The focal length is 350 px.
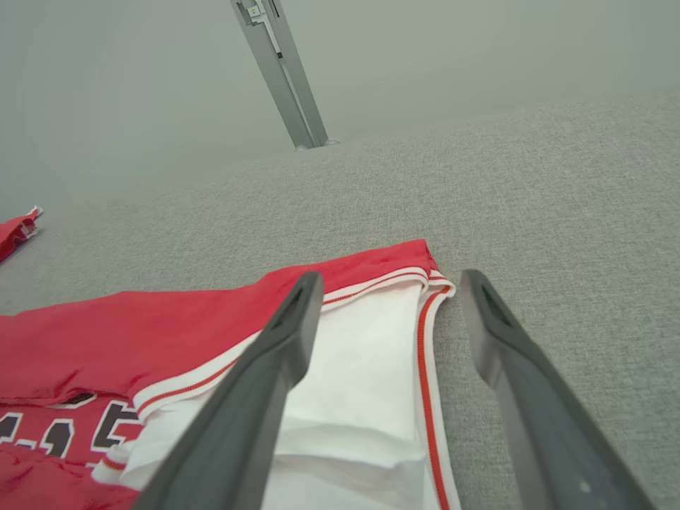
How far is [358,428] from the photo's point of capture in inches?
5.44

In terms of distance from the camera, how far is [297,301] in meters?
0.097

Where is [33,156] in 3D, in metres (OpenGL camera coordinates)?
(-0.710, 0.228, -0.863)

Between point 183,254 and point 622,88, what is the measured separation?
2.436 ft

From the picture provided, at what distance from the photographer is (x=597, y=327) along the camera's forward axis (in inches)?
6.10

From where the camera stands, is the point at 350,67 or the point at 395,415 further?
the point at 350,67

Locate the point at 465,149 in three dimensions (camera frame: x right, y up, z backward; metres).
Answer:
(0.114, 0.095, -0.305)

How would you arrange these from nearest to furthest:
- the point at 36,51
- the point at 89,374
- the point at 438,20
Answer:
the point at 89,374 < the point at 438,20 < the point at 36,51

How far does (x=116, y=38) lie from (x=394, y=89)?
1.678ft

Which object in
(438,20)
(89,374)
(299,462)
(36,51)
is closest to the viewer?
(299,462)

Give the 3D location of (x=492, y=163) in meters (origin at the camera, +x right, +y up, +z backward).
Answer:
(0.125, 0.075, -0.274)

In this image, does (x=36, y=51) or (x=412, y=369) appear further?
(x=36, y=51)

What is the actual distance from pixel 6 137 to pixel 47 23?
332 mm

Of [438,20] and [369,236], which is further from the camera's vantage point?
[438,20]

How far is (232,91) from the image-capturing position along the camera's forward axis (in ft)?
2.269

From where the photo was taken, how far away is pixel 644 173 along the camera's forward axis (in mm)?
216

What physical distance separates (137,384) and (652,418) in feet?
0.799

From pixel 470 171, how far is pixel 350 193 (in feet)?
0.330

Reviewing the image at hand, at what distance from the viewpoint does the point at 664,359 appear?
136 millimetres

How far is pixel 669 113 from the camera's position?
26.2 cm

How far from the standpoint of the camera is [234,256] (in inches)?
11.02

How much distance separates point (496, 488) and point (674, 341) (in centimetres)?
10.5

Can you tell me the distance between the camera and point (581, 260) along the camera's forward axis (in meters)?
0.182
